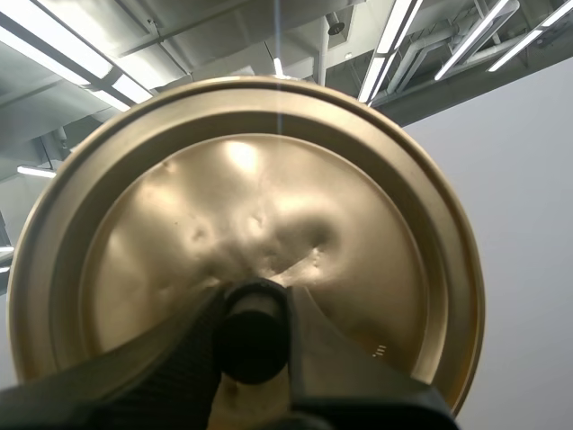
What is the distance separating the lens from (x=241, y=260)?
142mm

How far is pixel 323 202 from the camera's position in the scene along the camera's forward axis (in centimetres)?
14.4

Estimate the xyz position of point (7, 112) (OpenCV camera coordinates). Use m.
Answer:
(-2.212, -0.812, 2.787)

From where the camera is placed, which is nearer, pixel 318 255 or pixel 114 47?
pixel 318 255

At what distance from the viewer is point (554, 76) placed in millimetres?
565

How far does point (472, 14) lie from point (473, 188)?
12.237 feet

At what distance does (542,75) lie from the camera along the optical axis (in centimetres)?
57.0

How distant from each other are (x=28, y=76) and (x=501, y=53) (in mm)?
4658

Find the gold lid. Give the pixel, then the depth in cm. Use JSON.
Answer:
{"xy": [270, 198], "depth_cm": 14.4}

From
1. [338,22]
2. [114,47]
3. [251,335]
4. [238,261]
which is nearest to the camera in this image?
[251,335]

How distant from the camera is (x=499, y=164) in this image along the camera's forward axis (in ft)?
1.782

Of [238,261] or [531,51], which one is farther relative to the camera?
[531,51]

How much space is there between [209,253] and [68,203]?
2.20 inches

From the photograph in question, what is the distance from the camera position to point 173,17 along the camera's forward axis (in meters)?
2.396

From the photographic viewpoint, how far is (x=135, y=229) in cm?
14.2

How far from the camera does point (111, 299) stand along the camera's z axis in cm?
14.1

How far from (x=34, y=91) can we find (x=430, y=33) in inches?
145.03

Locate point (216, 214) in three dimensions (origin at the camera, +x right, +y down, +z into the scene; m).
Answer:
(-0.029, 0.000, 0.143)
